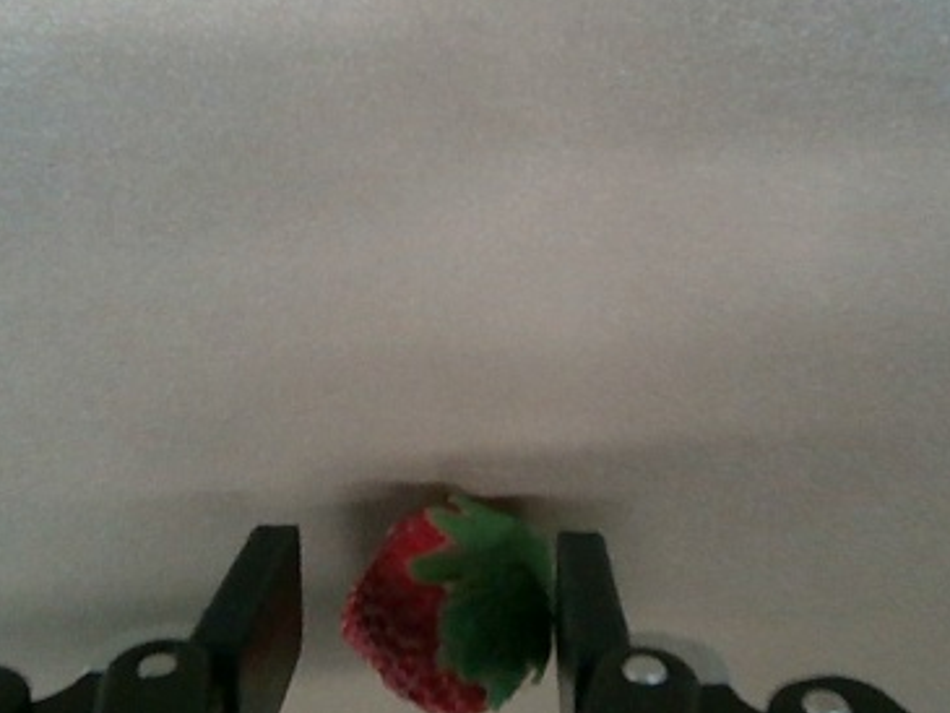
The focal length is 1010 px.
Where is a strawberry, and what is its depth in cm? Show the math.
Pixel: (446, 615)
Opposite edges: (405, 696), (519, 521)
Span in pixels = sqrt((519 - 405)**2 + (696 - 521)**2) = 209 px
Physical span ~ 3.1 cm
Depth = focal length * physical span / span in pixels = 1010 * 3.1 / 209 = 15.0 cm
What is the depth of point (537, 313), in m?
0.16
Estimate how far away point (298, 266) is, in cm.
15.8
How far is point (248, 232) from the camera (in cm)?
15.6
